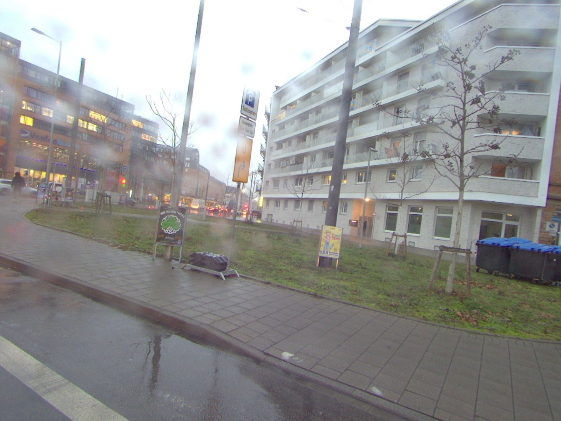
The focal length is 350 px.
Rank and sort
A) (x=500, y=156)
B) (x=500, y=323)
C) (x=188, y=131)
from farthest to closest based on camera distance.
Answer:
(x=188, y=131), (x=500, y=156), (x=500, y=323)

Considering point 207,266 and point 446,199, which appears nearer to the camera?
point 207,266

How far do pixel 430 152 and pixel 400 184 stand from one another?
2473 cm

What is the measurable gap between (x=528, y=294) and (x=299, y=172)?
37600mm

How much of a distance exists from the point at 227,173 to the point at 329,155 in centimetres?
3672

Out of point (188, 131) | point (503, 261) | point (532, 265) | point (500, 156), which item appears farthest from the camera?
point (503, 261)

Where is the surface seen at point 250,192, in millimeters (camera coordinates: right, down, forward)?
(-625, -355, 7167)

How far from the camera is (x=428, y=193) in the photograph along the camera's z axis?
27.3 metres

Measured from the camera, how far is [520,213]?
24238mm

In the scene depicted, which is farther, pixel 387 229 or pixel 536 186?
pixel 387 229

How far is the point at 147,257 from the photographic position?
8266mm

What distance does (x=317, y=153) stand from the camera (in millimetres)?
44189

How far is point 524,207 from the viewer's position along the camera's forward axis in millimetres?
24218

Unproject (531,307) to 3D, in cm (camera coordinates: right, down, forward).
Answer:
(583, 217, 810)

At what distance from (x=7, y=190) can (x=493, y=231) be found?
43849 mm

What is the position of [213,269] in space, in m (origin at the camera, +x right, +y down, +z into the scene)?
(-1.40, 1.18, 7.16)

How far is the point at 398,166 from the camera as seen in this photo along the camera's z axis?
30865 mm

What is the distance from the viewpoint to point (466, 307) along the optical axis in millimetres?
6957

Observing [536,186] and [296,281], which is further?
[536,186]

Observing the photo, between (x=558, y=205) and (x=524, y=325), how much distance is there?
21.8 m

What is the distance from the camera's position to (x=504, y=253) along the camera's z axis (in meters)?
13.7

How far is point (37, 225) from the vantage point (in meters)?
11.2

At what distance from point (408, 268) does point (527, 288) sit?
3.73 meters
